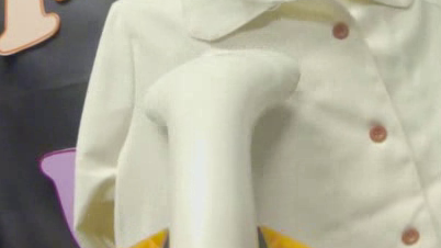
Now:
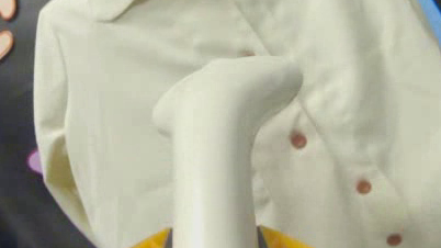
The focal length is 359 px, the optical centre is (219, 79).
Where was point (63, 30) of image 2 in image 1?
[140, 37]
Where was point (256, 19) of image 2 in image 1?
[392, 82]
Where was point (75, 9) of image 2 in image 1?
[162, 14]
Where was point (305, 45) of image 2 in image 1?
[439, 127]
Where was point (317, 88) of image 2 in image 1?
out of view
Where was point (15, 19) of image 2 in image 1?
[68, 2]
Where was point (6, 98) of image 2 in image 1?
[34, 87]
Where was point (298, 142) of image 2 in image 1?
[410, 238]
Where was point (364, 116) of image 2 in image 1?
out of view
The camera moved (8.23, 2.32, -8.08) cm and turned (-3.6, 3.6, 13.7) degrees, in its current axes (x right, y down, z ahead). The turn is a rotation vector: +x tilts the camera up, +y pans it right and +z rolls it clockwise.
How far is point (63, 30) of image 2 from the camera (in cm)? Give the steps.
Match in image 1: (140, 37)
Lens distortion: too large to triangulate
Estimated depth: about 38.4 cm
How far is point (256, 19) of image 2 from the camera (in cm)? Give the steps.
Match in image 1: (392, 82)
Lens distortion: too large to triangulate
Estimated depth: about 36.1 cm
